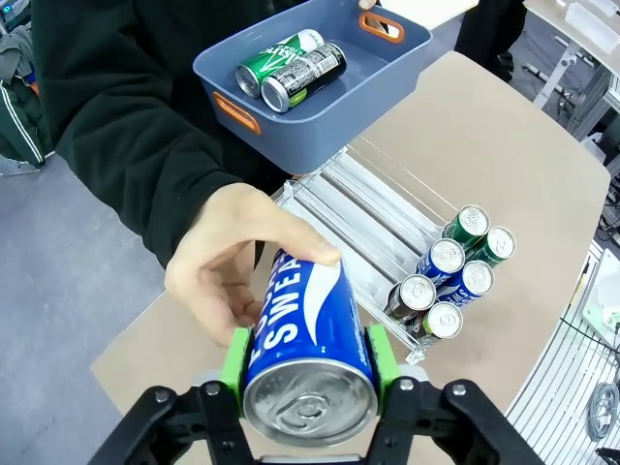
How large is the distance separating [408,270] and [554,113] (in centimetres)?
236.1

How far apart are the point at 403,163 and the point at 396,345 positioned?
1.187 ft

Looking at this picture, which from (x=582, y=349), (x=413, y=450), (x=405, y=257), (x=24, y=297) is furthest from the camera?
(x=24, y=297)

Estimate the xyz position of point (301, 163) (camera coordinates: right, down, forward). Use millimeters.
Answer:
(-11, -79, 378)

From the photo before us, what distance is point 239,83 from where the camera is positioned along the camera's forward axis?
16.74 inches

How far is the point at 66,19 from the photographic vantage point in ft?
0.91

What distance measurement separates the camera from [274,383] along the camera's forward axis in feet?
0.38

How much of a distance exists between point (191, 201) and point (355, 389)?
0.20 meters

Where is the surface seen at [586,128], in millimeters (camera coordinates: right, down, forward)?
(1419, -551, 1331)

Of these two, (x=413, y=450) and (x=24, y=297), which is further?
(x=24, y=297)

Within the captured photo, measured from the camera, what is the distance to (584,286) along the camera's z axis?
28.64 inches

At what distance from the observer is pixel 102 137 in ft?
0.98

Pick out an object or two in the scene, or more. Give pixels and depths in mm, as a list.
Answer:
- blue-and-white can [308, 320]: 134 mm

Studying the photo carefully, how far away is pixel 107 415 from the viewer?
48.40 inches

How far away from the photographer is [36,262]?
1.49 m

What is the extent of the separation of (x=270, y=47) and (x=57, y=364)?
5.605 ft

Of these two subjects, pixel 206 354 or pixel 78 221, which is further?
pixel 78 221

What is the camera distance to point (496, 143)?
2.356 feet
